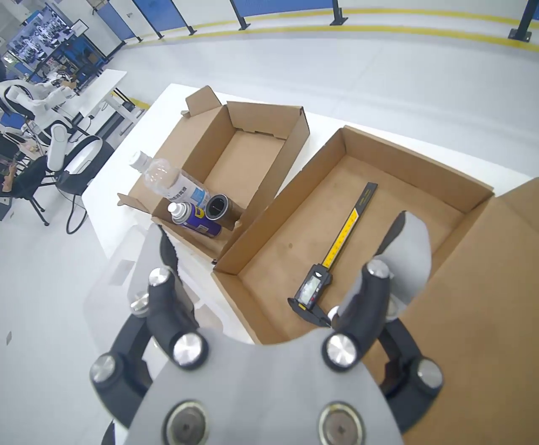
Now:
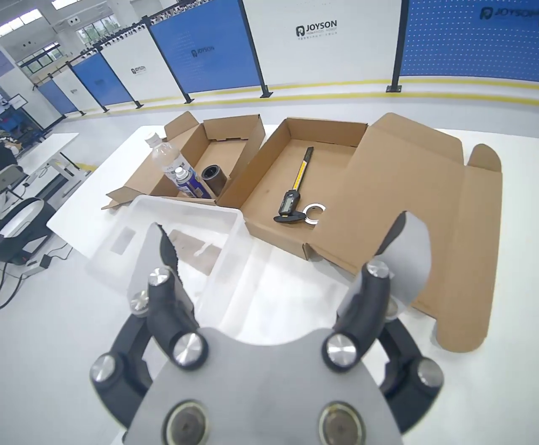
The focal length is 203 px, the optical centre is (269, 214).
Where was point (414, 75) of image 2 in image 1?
out of view
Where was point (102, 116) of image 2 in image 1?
[157, 43]
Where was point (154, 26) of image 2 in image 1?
out of view
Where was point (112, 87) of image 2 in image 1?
[166, 9]
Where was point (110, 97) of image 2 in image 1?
[164, 22]
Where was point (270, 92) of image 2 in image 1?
[344, 18]
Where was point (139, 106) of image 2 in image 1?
[192, 32]
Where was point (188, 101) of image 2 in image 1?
[243, 27]
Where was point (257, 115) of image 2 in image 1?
[301, 106]
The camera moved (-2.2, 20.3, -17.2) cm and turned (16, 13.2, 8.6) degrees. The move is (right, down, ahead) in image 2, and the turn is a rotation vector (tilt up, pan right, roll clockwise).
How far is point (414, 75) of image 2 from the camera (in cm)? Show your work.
Match in image 1: out of view, so can't triangulate
Depth ~ 180.2 cm
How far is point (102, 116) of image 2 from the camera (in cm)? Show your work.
Match in image 1: (157, 43)
Lens distortion: too large to triangulate
Depth ~ 444.3 cm
